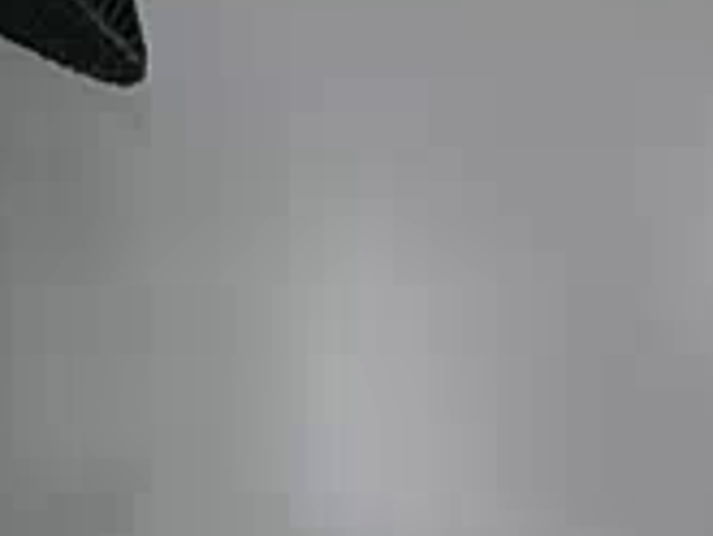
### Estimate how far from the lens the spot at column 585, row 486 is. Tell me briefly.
It's about 45.0 cm away.

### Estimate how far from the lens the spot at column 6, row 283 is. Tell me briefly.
It's about 26.2 cm away.

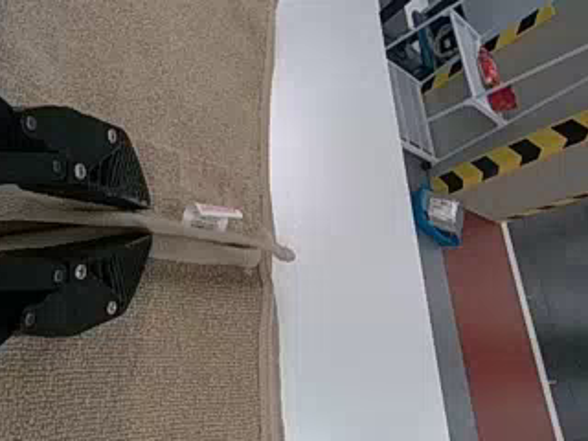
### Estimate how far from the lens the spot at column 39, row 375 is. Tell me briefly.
It's about 16.2 cm away.

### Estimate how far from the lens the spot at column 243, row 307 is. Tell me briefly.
It's about 23.6 cm away.

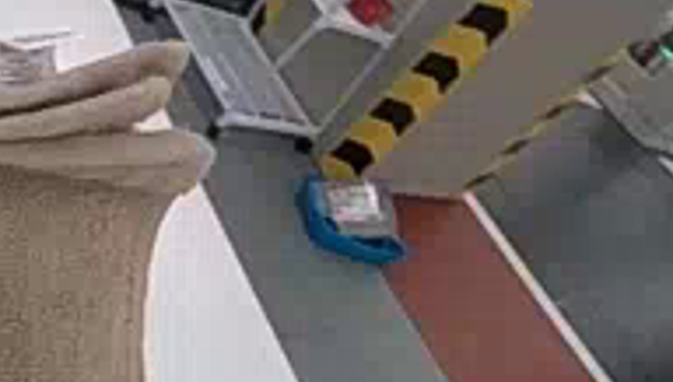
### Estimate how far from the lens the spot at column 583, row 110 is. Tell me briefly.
It's about 588.6 cm away.

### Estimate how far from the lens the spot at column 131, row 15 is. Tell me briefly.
It's about 228.2 cm away.

